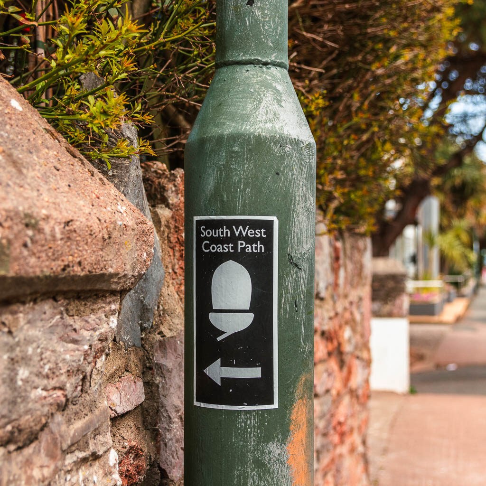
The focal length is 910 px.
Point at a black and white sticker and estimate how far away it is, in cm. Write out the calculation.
Location: (235, 312)
Opposite edges: (235, 216), (236, 408)
Apparent span = √((236 − 235)² + (408 − 216)²) = 192 px
True span ≈ 21.3 cm
Depth = focal length × true span / apparent span = 910 × 21.3 / 192 = 101.0 cm
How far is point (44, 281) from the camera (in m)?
0.82
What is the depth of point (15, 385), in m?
0.81
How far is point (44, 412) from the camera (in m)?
0.85
